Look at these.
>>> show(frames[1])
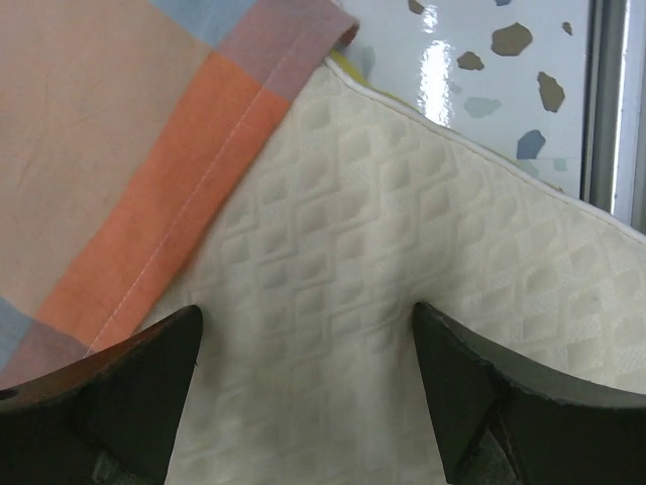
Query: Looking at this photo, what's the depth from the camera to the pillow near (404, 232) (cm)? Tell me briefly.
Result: Around 14.6 cm.
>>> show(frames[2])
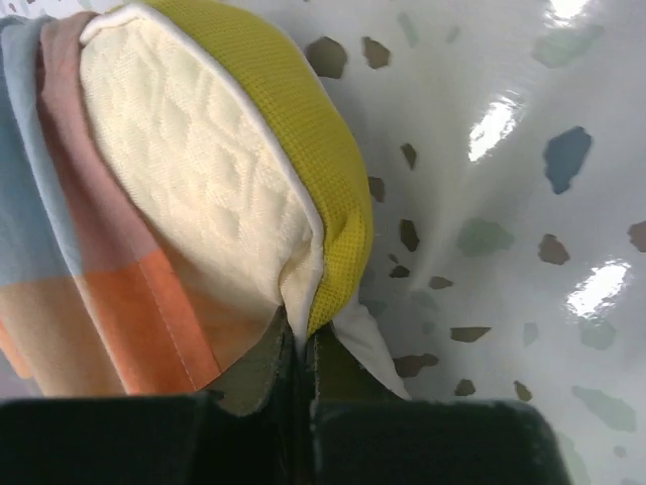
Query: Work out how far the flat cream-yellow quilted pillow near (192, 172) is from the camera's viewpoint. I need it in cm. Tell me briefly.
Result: Roughly 12.0 cm from the viewpoint.
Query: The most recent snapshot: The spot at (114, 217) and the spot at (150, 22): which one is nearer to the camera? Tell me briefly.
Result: The nearer one is the spot at (150, 22).
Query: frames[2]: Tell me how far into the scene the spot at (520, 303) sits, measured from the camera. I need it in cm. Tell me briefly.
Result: About 14.1 cm.
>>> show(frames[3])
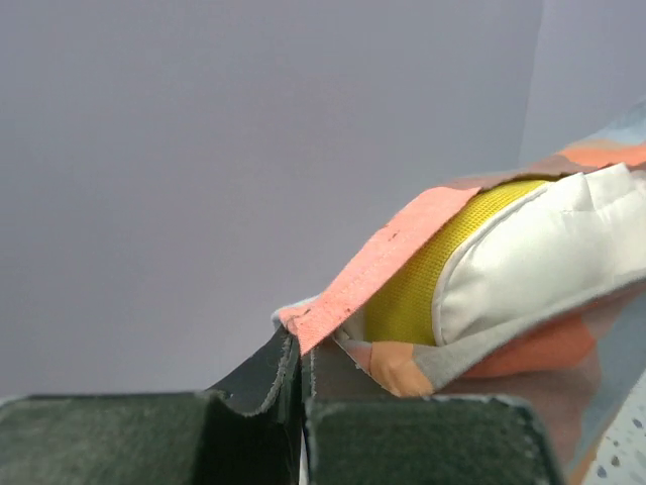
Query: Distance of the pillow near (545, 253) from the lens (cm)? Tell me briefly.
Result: Approximately 13.9 cm.
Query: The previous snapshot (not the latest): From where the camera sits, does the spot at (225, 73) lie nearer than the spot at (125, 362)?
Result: Yes.
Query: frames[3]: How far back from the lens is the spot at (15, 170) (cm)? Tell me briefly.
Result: Close to 45.1 cm.
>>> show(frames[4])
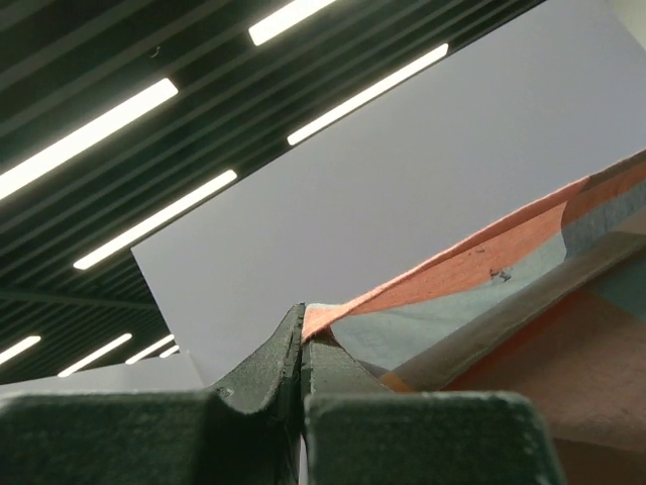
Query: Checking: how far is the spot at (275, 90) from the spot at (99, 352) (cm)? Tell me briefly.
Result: That's roughly 262.2 cm.
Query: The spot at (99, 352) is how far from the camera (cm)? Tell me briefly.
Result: I'd say 329.7 cm.
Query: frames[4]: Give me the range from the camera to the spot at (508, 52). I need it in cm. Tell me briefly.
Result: 89.7 cm or so.
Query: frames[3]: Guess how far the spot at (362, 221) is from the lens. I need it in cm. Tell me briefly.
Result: Roughly 81.4 cm.
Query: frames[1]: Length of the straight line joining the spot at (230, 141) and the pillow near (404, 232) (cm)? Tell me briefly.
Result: That's roughly 7.4 cm.
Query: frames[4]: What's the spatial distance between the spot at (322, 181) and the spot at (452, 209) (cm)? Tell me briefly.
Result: Around 29.7 cm, point to point.
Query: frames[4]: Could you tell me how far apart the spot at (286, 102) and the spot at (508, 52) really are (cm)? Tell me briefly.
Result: Looks like 173.8 cm.
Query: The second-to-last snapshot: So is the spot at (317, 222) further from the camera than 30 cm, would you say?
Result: Yes.
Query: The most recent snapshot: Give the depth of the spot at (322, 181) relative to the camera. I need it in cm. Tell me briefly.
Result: I'd say 90.7 cm.
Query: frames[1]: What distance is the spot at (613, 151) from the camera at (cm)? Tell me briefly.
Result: 18.6 cm.
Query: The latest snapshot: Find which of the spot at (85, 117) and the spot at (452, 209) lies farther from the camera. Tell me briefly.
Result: Probably the spot at (85, 117).
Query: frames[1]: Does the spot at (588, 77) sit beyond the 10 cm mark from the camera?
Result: Yes.
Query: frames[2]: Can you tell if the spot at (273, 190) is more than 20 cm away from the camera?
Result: No.
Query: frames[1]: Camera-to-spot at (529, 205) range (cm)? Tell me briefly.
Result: I'd estimate 15.4 cm.
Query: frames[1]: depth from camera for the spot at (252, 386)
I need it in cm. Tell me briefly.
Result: It's about 15.1 cm away.
